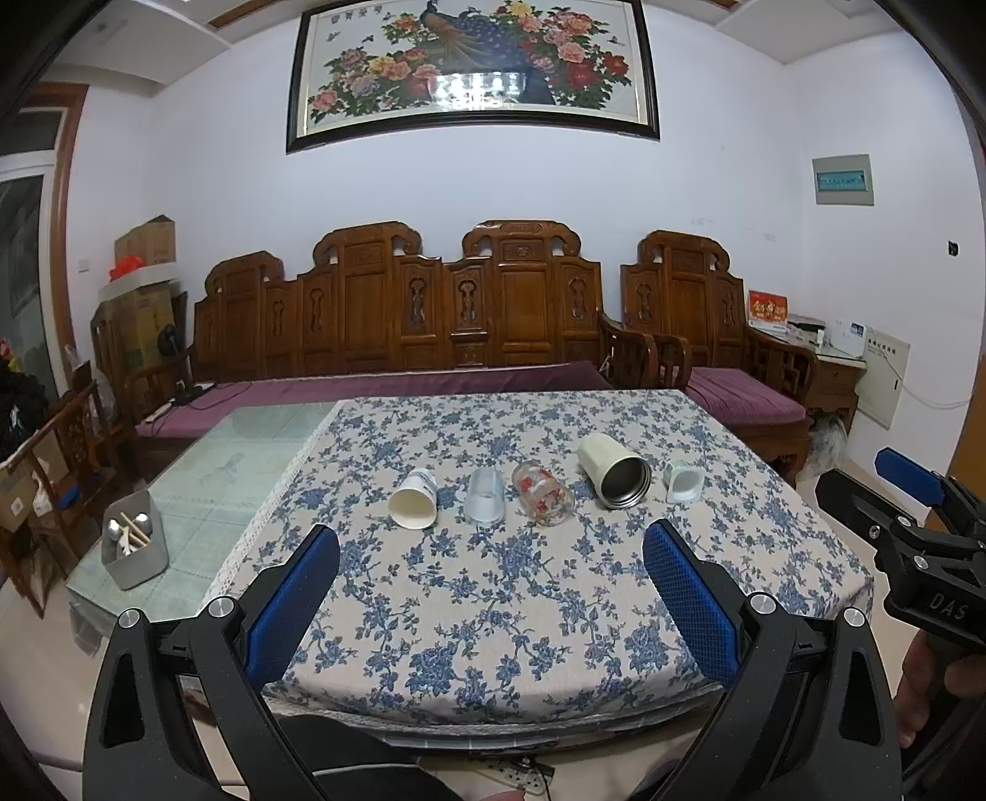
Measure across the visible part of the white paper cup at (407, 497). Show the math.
Physical size ≈ 6.7 cm
Endpoints: (390, 497), (436, 498)
Size in pixels = √((436 − 390)² + (498 − 497)²) = 46 px
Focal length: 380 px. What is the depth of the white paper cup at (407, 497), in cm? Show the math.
Depth = focal length × physical size ÷ size in pixels = 380 × 6.7 ÷ 46 = 55.3 cm
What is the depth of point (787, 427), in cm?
114.0
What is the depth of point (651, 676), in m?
0.30
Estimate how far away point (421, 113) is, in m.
1.29
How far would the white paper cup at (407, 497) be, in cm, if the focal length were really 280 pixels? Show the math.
Depth = focal length × physical size ÷ size in pixels = 280 × 6.7 ÷ 46 = 40.8 cm
